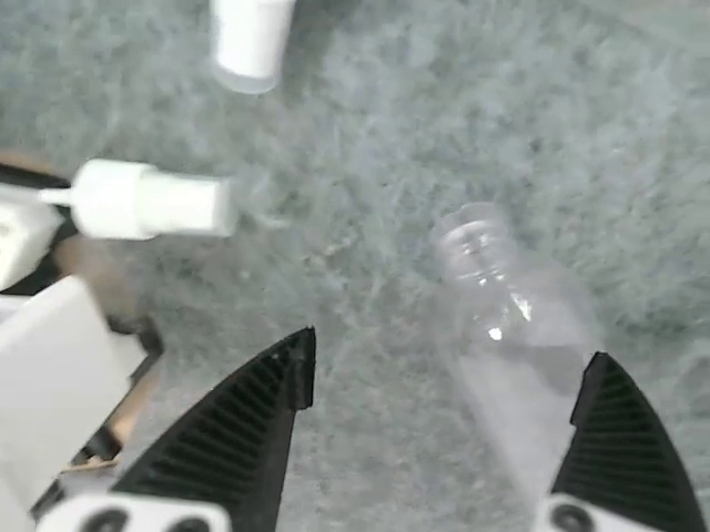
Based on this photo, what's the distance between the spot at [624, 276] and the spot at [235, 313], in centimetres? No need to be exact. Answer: Approximately 13 cm
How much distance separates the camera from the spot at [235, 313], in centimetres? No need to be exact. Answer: Approximately 18 cm
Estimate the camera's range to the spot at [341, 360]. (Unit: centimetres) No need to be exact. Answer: Approximately 18 cm
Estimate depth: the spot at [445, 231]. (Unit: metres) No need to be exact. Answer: Approximately 0.15 m
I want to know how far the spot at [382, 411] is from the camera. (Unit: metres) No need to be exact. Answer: Approximately 0.18 m
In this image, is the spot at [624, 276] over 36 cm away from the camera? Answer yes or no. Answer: No
